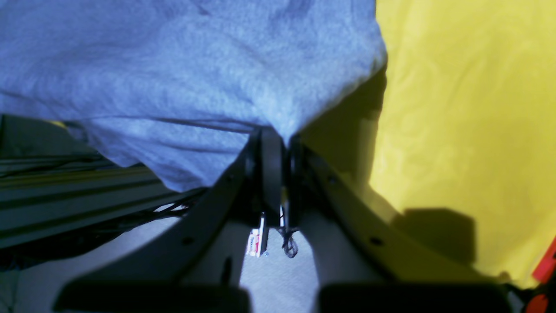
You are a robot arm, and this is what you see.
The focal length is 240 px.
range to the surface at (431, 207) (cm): 19.5
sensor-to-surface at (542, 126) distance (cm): 17.2
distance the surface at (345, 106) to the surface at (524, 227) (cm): 16.4
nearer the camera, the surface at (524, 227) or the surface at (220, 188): surface at (220, 188)
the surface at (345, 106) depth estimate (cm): 21.0
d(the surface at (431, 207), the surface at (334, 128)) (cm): 10.2
